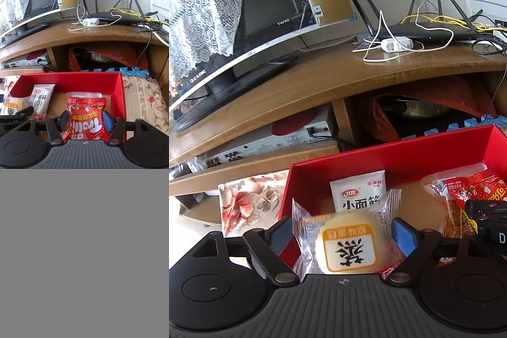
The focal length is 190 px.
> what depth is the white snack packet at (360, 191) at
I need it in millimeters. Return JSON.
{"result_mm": 236}
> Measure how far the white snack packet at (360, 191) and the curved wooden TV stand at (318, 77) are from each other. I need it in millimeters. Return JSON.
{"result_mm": 192}
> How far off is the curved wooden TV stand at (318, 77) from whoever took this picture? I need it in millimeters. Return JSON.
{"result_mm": 290}
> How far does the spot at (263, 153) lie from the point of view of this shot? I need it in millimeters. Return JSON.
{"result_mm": 328}
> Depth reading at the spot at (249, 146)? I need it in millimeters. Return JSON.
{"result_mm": 355}
